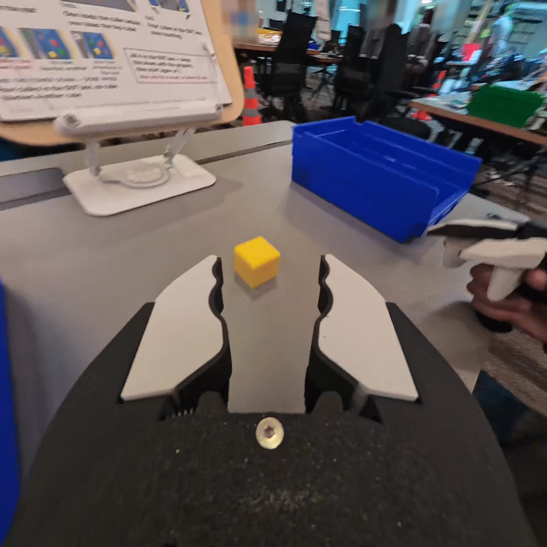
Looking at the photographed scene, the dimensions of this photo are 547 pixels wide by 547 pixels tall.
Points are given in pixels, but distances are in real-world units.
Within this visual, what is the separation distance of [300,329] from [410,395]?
0.197m

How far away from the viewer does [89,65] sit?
0.257 m

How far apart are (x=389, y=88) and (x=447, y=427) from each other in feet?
8.173

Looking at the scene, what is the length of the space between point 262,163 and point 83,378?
56.4cm

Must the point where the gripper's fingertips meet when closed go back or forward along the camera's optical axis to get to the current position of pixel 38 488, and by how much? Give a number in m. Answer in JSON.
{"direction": "back", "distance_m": 0.099}

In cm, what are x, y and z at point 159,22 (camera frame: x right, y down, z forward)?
(-14.7, -32.4, 29.6)

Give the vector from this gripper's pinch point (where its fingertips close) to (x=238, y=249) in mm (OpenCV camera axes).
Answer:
(-41, -19, 129)

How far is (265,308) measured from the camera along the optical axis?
0.269 m

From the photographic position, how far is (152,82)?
298 millimetres

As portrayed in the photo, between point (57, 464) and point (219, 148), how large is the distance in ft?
2.116

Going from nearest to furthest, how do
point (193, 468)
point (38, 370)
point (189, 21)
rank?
point (193, 468) < point (38, 370) < point (189, 21)

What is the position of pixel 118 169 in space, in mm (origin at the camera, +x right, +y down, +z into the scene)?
(-295, -199, 438)

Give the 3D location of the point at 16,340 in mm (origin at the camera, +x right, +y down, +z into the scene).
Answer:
(-240, 62, 215)

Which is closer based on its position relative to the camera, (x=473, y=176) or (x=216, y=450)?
(x=216, y=450)

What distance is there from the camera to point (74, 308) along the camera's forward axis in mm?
242

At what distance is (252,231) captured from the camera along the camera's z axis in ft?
1.195

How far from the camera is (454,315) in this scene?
29.1 cm

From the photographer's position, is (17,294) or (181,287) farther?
(17,294)

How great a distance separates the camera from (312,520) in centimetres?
3.8

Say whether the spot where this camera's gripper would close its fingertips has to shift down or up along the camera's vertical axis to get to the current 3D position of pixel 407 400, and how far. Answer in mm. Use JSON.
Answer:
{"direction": "down", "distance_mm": 42}

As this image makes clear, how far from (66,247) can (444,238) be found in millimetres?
587

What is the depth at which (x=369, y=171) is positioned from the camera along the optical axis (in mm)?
357

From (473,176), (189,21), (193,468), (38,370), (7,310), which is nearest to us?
(193,468)

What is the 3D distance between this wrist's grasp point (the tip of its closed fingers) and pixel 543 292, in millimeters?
259

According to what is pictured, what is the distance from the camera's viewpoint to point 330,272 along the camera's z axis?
108 mm

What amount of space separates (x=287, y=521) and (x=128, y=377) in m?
0.051

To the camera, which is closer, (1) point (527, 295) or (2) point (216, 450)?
(2) point (216, 450)
